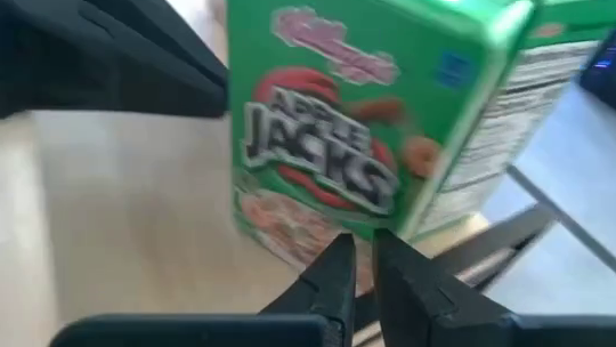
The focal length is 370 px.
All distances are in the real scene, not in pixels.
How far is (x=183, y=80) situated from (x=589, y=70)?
9.264ft

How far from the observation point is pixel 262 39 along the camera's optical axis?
110 mm

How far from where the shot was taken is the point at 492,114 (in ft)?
0.376

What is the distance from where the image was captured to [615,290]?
50.39 inches

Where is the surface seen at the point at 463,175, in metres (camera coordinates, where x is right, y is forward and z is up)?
(0.060, 0.138, -0.001)

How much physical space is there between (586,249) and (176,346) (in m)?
1.788

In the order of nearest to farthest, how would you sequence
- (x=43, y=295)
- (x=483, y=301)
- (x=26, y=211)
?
(x=483, y=301) < (x=43, y=295) < (x=26, y=211)

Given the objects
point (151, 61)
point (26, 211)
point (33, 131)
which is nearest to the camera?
point (151, 61)

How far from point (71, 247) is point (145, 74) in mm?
266

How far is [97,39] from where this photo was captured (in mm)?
117

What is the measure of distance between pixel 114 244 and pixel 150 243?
0.095 ft

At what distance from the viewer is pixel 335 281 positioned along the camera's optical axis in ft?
0.231

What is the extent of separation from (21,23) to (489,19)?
0.428 feet

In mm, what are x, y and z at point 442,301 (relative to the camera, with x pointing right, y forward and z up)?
(23, 61, -22)

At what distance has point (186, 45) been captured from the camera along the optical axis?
13.3 cm

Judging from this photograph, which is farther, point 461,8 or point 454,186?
point 454,186

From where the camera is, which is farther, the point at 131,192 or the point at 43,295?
the point at 131,192

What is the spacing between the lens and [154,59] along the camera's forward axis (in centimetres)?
12.4

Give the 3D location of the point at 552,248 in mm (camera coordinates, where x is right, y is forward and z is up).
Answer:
(964, 1387, -294)

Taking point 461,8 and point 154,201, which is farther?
point 154,201

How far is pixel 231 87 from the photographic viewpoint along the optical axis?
0.429 ft

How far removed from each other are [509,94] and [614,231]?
72.93 inches

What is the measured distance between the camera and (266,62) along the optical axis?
0.114 metres
